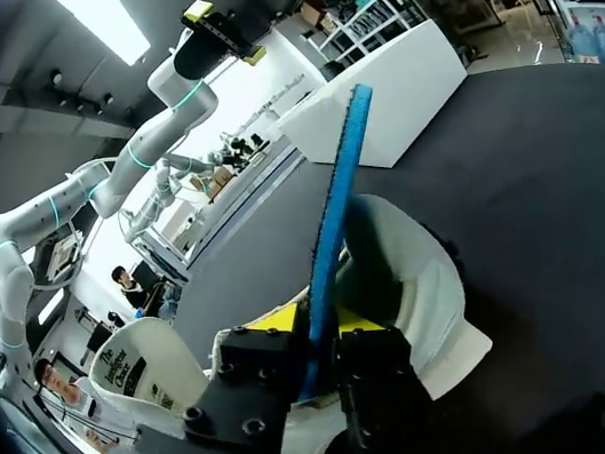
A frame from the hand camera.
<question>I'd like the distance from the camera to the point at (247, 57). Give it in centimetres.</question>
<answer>The point at (247, 57) sits about 24.6 cm away.</answer>
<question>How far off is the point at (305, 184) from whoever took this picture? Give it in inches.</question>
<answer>22.9 in from the camera.</answer>
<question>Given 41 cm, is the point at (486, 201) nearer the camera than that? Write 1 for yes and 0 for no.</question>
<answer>1</answer>
